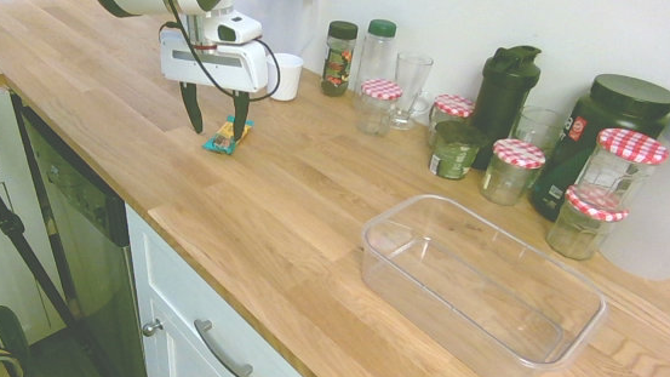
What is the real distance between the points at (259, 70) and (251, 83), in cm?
2.3
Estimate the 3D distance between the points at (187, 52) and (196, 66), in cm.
2.7
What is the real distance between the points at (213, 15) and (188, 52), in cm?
9.5
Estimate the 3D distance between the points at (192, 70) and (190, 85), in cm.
3.2
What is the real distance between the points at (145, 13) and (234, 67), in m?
0.156
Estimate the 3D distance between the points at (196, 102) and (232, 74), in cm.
11.6
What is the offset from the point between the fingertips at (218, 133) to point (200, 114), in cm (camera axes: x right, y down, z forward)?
-3.4, -3.6, 0.5
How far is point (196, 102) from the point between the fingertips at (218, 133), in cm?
6.7
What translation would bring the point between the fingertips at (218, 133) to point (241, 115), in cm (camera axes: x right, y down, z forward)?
4.6, -2.4, -4.7
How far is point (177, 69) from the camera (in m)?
0.823
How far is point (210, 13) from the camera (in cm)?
72.3
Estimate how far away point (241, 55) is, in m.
0.741
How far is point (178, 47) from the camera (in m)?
0.799
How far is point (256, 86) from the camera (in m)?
0.764
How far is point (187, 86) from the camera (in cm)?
84.0
